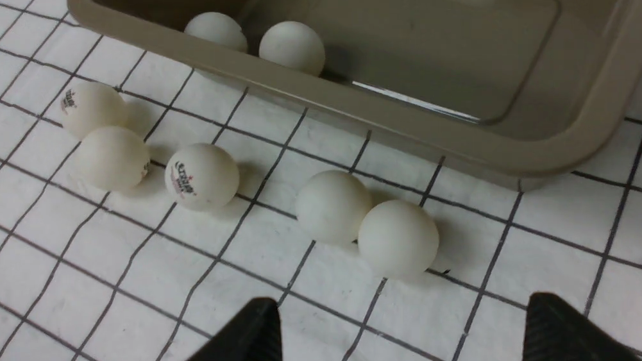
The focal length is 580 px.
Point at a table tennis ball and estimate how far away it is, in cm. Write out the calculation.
Pixel: (202, 168)
Opposite edges: (165, 177), (238, 177)
Apparent span = 238 - 165 = 73 px
Physical span: about 3.9 cm
Depth = focal length * physical span / apparent span = 580 * 3.9 / 73 = 31.0 cm
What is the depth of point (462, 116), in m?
0.337
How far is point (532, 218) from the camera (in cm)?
29.9
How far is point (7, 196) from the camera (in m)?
0.388
